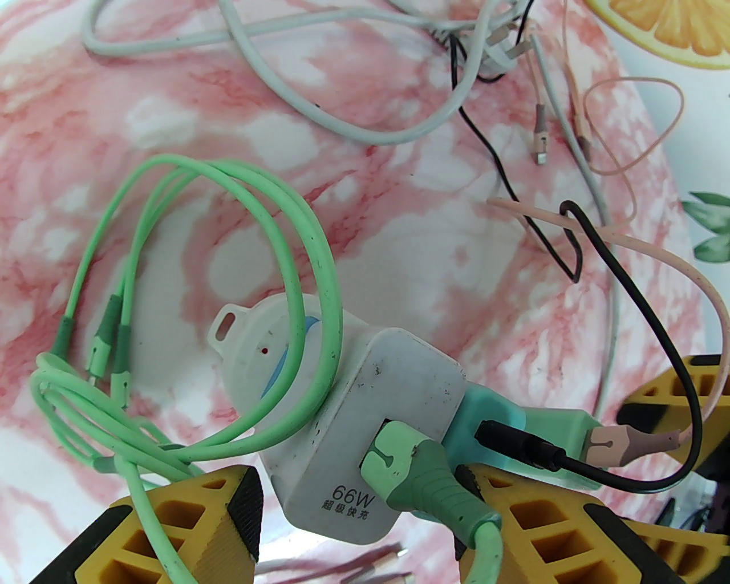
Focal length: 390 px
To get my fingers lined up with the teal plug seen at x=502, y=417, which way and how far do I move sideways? 45 mm to the right
